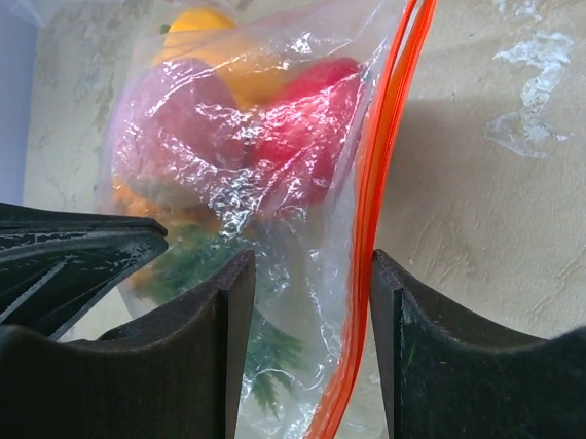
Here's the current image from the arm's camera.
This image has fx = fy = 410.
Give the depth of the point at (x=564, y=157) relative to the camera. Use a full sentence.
In camera coordinates, the point at (x=564, y=157) has a depth of 6.8 inches.
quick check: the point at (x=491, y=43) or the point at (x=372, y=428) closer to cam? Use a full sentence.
Comparing the point at (x=491, y=43) and the point at (x=372, y=428), the smaller distance from the camera belongs to the point at (x=491, y=43).
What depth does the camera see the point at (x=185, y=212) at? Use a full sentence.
The point at (x=185, y=212) is at a depth of 8.2 inches.
